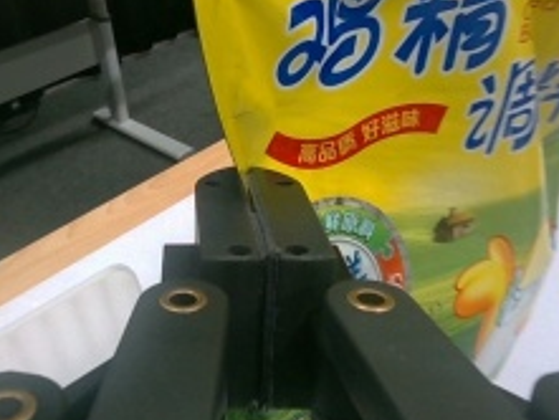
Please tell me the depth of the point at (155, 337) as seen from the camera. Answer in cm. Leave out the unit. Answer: 6.6
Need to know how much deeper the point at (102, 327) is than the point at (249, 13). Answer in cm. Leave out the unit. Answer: 22.6
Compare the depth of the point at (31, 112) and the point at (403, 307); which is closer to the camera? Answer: point at (403, 307)
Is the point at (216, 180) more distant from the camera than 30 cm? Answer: no
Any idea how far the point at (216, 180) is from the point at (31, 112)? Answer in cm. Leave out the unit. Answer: 216.9
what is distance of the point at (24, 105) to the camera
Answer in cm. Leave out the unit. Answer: 199.8
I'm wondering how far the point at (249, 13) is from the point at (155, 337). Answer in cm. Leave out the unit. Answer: 6.7
